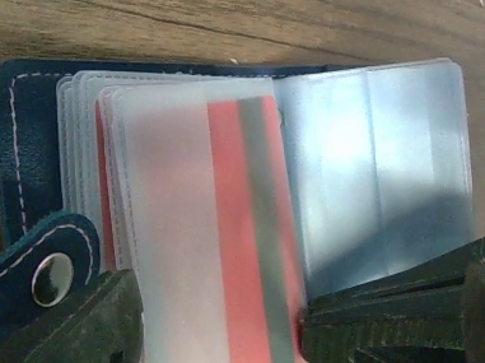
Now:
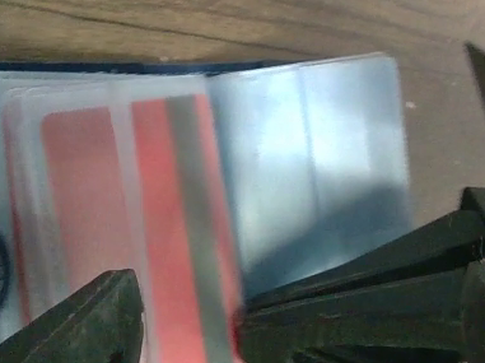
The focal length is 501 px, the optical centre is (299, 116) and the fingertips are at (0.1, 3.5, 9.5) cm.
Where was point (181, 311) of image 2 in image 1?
[249, 308]
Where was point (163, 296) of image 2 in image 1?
[232, 293]
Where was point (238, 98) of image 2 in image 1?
[304, 101]
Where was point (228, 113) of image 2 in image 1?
[294, 116]
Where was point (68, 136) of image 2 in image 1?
[151, 134]
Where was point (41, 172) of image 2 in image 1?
[128, 168]
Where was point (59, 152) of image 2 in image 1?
[143, 149]
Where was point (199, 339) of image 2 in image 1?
[264, 336]
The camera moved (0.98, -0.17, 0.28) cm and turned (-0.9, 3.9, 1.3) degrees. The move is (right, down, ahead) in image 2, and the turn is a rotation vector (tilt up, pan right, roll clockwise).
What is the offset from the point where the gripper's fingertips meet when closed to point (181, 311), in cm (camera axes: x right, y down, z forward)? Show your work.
Match in image 1: (249, 308)
Lens distortion: small
Corrected for the turn = (249, 308) rotated by (0.9, -3.9, -1.3) degrees = (219, 302)
Shift in x = 219 - 181 = 38 px
Pixels from centre = 219 - 299 = -80 px
Depth = (focal length × move right - pixels from centre × move ahead) / shift = (501 × 0.98 - (-80) × 0.28) / 38 = (490.98 - (-22.4)) / 38 = 513.38 / 38 = 13.5 cm
Right of the camera = (x - centre x) × depth / focal length = (181 - 299) × 13.5 / 501 = -3.2 cm
Down from the camera = (y - centre y) × depth / focal length = (311 - 116) × 13.5 / 501 = 5.3 cm
Offset = (right, down, depth) - fingertips = (-3.2, 5.3, 13.5) - (0.1, 3.5, 9.5) = (-3.3, 1.8, 4.0) cm
Between the fingers? no
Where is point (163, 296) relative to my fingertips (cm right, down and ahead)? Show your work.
Match in image 1: (232, 293)
Lens distortion: small
Corrected for the turn = (232, 293) rotated by (0.9, -3.9, -1.3) degrees = (201, 288)
Shift in x = 201 - 163 = 38 px
Pixels from centre = 201 - 299 = -98 px
Depth = (focal length × move right - pixels from centre × move ahead) / shift = (501 × 0.98 - (-98) × 0.28) / 38 = (490.98 - (-27.44)) / 38 = 518.42 / 38 = 13.6 cm
Right of the camera = (x - centre x) × depth / focal length = (163 - 299) × 13.6 / 501 = -3.7 cm
Down from the camera = (y - centre y) × depth / focal length = (296 - 116) × 13.6 / 501 = 4.9 cm
Offset = (right, down, depth) - fingertips = (-3.7, 4.9, 13.6) - (0.1, 3.5, 9.5) = (-3.8, 1.4, 4.1) cm
Between the fingers? no
